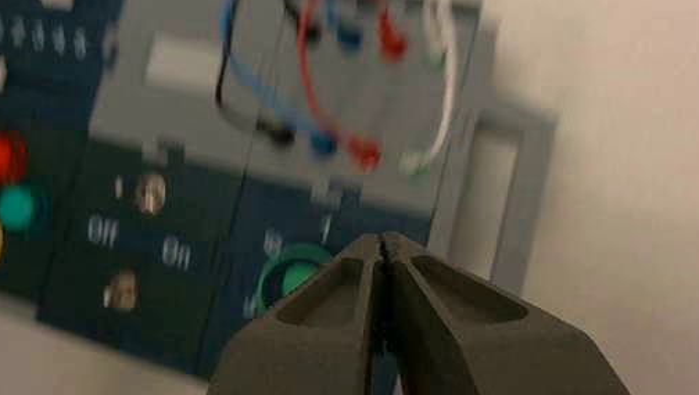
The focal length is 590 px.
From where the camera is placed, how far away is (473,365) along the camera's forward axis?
77 millimetres

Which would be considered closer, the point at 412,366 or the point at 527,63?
the point at 412,366

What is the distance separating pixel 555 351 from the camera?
8.0cm

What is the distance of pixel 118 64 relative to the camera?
0.327 m

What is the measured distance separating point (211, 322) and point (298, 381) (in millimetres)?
241

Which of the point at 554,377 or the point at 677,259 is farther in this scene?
the point at 677,259

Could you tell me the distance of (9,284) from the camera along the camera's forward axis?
0.332 metres

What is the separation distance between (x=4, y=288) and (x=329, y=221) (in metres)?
0.191

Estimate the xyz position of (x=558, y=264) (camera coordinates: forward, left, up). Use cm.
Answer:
(35.0, -12.2, -3.8)

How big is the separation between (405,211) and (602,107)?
15.3 centimetres

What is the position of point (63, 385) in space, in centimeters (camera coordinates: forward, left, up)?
(41.8, 19.8, -13.0)

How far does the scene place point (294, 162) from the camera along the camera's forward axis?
0.299m

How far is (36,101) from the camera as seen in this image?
337 millimetres

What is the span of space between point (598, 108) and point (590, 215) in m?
0.064

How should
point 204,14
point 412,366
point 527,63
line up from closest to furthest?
point 412,366 → point 204,14 → point 527,63

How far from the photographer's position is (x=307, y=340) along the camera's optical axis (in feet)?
0.277

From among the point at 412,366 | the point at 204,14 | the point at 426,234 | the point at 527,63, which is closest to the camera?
the point at 412,366

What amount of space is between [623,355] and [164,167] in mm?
275

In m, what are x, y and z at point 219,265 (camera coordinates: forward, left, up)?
(0.305, 0.066, -0.034)

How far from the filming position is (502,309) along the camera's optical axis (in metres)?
0.094

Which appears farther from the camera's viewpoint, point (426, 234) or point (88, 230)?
point (88, 230)

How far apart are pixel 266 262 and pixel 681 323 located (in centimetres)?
23.2

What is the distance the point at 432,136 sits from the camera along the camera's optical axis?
0.284m
